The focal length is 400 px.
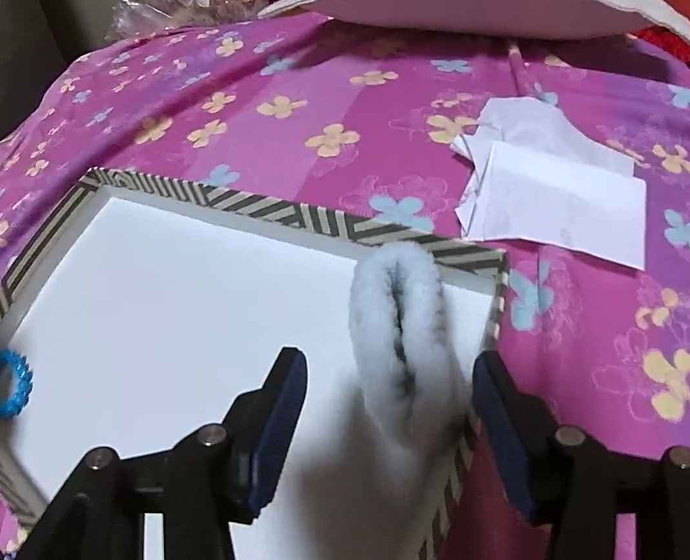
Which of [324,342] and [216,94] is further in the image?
[216,94]

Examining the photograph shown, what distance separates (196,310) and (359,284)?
115mm

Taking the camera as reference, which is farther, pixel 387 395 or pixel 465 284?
pixel 465 284

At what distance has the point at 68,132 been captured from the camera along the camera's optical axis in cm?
44.9

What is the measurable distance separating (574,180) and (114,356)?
0.982ft

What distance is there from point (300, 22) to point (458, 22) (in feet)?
0.823

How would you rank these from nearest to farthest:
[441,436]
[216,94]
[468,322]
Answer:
[441,436] → [468,322] → [216,94]

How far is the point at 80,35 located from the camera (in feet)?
3.834

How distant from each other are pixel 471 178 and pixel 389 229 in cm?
8.0

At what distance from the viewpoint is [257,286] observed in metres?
0.225

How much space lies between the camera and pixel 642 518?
54mm

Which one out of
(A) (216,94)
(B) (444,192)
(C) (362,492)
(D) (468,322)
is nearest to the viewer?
(C) (362,492)

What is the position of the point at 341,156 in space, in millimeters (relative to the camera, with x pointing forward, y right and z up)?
(285, -3, 91)

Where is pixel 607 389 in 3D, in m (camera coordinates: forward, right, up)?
(0.155, 0.123, -0.055)

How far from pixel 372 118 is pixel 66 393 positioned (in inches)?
12.14

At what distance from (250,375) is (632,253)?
215 mm

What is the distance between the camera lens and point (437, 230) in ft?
0.751

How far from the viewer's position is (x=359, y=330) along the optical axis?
5.95 inches

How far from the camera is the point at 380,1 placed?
0.304m

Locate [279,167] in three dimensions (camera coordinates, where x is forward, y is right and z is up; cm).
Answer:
(29.0, -5.1, 8.4)

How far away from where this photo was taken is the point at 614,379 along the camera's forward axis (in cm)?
15.7

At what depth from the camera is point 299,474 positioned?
162 mm

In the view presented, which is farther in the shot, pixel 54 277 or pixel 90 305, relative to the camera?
pixel 54 277
